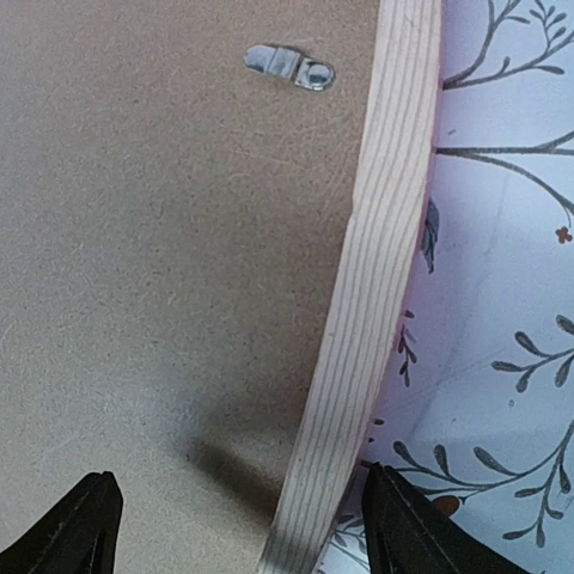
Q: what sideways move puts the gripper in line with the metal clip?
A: 1.9 centimeters to the right.
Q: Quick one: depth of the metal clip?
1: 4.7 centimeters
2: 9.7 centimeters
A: 2
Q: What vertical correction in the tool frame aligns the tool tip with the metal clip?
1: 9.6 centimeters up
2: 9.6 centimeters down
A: 1
